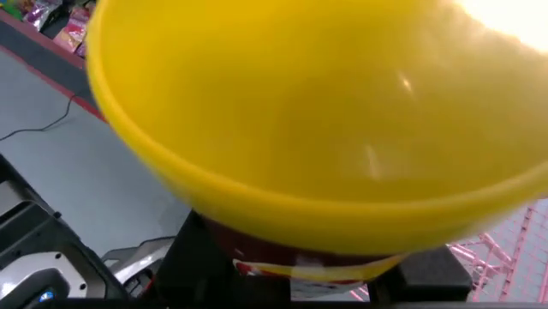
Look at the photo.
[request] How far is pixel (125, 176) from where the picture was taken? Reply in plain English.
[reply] It's 1.32 m away.
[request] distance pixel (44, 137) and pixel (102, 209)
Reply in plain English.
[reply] I'd say 0.53 m.
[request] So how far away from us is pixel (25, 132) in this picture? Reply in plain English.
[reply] I'd say 1.43 m.
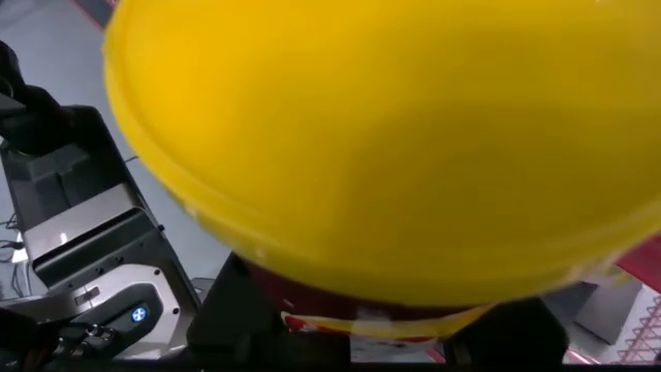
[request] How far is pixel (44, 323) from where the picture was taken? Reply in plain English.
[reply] It's 0.47 m away.
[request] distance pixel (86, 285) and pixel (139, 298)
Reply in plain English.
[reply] I'd say 0.07 m.
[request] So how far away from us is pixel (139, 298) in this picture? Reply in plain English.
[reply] I'd say 0.52 m.
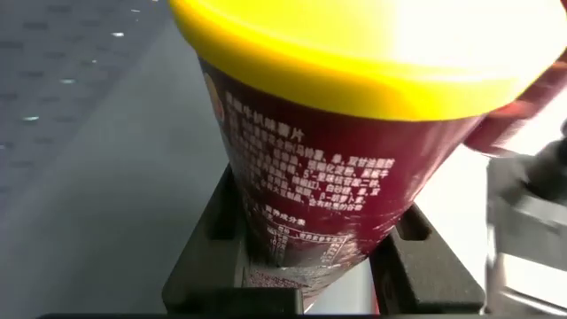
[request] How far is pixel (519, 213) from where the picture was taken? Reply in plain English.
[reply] It's 0.43 m away.
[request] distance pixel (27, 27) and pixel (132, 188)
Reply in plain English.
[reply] I'd say 0.14 m.
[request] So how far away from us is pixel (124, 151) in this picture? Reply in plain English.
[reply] I'd say 0.25 m.
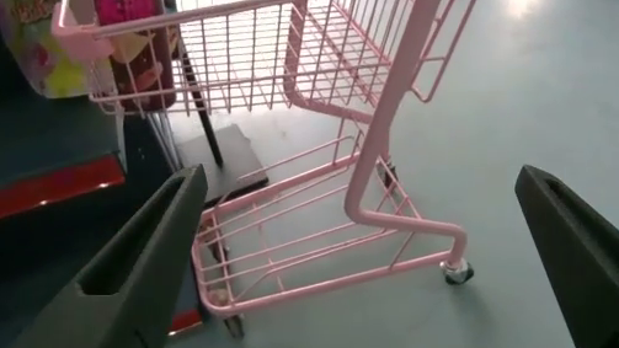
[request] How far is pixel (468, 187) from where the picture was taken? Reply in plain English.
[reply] It's 1.20 m away.
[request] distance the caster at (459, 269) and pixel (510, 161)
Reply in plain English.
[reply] I'd say 0.51 m.
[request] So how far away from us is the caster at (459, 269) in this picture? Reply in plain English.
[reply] I'd say 0.93 m.
